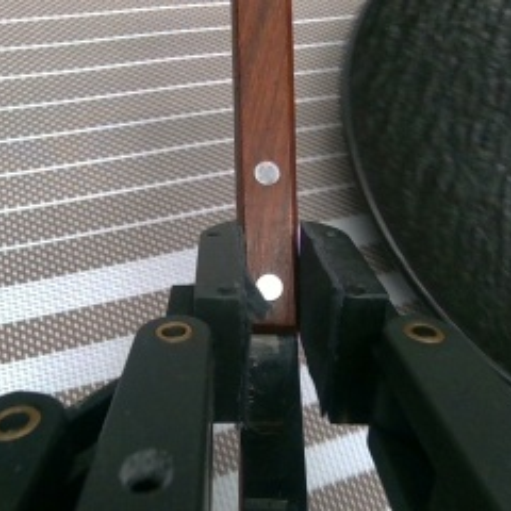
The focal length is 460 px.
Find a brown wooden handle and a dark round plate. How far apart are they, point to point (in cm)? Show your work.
Brown wooden handle: at (258, 209), depth: about 9.5 cm
Dark round plate: at (509, 94), depth: about 18.1 cm
Offset across the image: about 11.9 cm
Depth offset = 18.1 - 9.5 = 8.6 cm
Straight-line distance = sqrt(offset across the image^2 + depth offset^2) = sqrt(11.9^2 + 8.6^2) = 14.7 cm
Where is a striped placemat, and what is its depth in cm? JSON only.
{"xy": [90, 94], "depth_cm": 16.6}
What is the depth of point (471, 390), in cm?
6.0
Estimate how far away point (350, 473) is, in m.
0.135
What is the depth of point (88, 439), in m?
0.067
